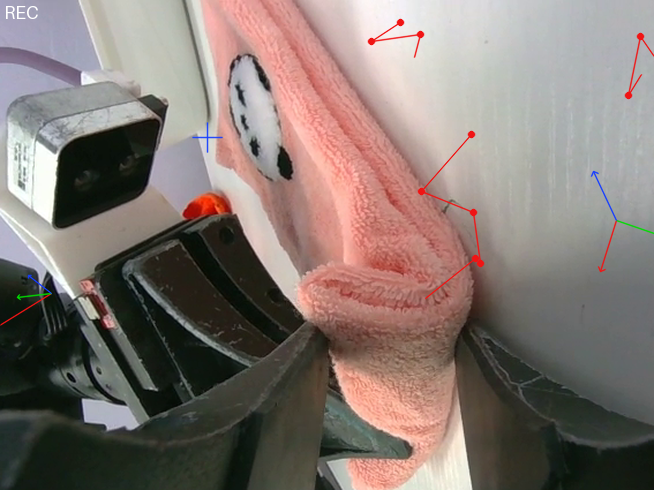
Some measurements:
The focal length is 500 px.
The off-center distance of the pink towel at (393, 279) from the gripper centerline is 1 mm to the right.
